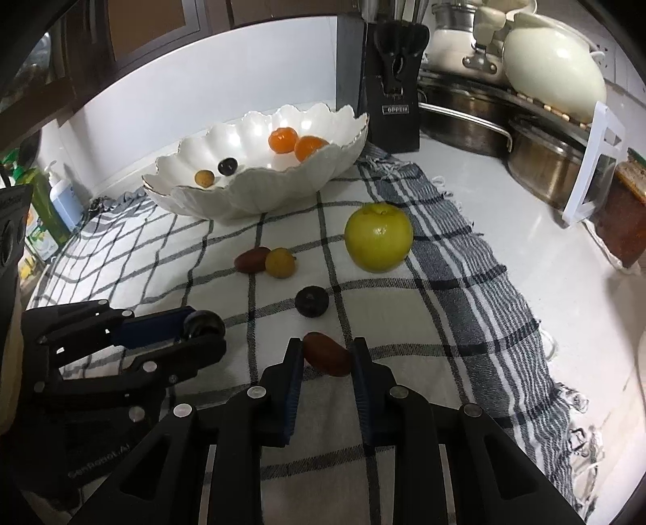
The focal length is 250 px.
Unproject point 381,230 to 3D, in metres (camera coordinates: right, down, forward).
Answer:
(0.034, -0.030, 0.154)

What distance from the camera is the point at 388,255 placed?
157 mm

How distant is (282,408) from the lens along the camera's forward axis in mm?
74

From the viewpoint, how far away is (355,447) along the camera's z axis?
106 mm

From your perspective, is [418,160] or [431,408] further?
[418,160]

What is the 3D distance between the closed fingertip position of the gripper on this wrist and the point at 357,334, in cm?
2.7

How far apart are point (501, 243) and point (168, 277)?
1.037ft

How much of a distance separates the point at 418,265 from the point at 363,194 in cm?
11.0

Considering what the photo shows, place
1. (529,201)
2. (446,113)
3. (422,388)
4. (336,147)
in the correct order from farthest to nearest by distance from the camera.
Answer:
(446,113) → (529,201) → (336,147) → (422,388)

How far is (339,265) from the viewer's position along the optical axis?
0.619 ft

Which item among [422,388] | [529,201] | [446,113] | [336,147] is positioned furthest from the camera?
[446,113]

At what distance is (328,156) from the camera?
0.609 feet

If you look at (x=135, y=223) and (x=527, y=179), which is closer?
(x=527, y=179)

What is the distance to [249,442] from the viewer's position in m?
0.06

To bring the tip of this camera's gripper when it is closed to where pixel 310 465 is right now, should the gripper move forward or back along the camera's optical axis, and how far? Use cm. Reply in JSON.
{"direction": "back", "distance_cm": 2.8}

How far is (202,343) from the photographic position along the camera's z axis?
0.12 metres

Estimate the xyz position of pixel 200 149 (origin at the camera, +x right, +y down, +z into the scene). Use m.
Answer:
(-0.199, -0.202, 0.317)

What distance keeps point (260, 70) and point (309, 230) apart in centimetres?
36.1

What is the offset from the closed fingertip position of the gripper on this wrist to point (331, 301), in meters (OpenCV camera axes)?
(0.002, -0.021, 0.039)

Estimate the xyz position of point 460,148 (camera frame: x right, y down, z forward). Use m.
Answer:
(0.225, -0.218, 0.334)

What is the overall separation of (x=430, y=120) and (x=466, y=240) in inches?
11.43

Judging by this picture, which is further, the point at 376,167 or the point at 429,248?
the point at 376,167

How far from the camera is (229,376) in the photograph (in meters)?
0.14

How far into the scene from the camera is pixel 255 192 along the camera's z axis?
184 millimetres

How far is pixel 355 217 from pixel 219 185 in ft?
0.73

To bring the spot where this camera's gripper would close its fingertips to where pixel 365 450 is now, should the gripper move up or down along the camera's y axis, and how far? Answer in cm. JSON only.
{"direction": "down", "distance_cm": 5.2}
